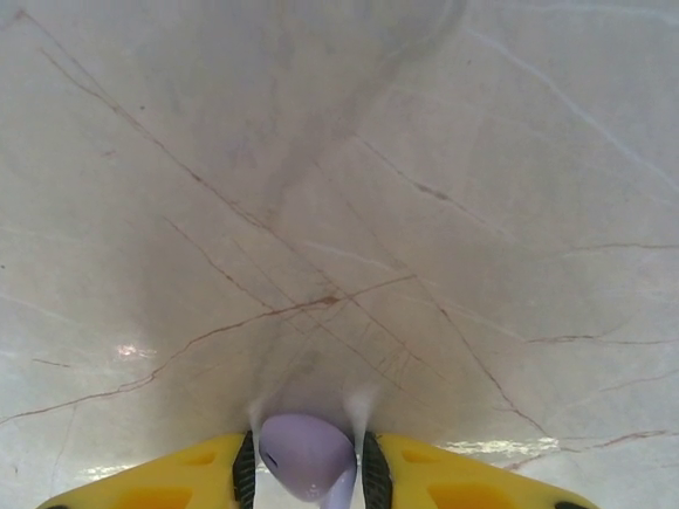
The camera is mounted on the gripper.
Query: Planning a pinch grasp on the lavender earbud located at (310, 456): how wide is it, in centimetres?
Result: 1.5 cm
